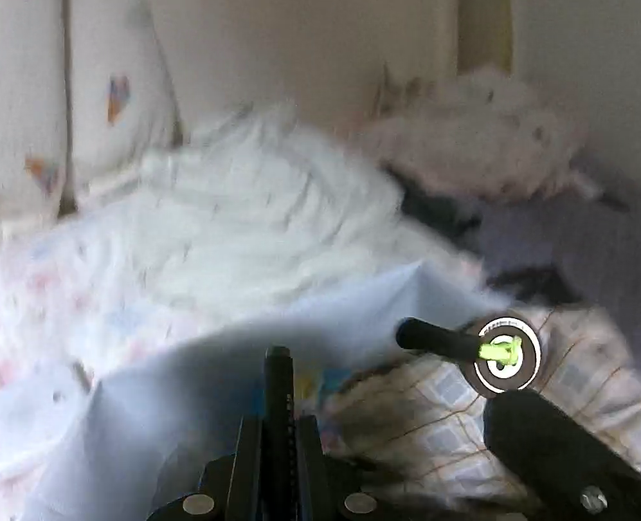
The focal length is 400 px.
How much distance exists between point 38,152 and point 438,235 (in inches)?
18.29

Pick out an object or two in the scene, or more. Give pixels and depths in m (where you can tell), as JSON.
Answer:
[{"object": "pale blue sheet", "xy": [168, 400]}, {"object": "thin black rod", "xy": [278, 381], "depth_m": 0.123}, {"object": "rumpled white quilt", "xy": [245, 220], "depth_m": 0.381}]

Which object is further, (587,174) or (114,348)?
(587,174)

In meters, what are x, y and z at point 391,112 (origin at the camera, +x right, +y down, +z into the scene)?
(0.143, -0.292, 0.733)

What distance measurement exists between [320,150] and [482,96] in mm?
538

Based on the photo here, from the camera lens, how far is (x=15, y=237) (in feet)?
1.059

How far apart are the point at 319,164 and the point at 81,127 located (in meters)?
0.258

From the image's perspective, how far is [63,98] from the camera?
0.316 metres

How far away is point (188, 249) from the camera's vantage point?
36.2 cm

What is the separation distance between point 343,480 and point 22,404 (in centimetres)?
27.2

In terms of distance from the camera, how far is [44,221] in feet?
1.151

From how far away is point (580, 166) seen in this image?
869 millimetres

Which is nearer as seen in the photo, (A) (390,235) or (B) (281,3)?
(A) (390,235)

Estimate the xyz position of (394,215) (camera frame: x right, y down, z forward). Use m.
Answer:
(0.083, -0.051, 0.443)

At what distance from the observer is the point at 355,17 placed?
2.158 ft

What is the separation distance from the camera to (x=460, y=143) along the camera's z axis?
62.4 centimetres

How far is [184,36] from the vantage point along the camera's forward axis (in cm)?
43.7

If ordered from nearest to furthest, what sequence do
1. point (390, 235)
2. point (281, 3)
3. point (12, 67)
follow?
point (12, 67) < point (390, 235) < point (281, 3)
